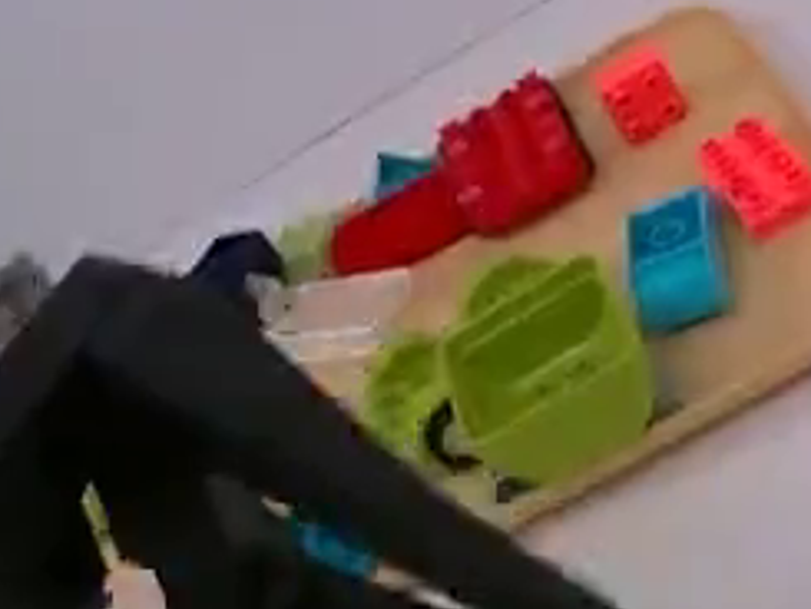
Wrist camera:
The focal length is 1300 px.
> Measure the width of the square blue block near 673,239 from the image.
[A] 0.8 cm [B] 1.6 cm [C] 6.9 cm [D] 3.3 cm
[D]
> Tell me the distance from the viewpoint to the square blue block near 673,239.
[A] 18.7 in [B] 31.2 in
[A]
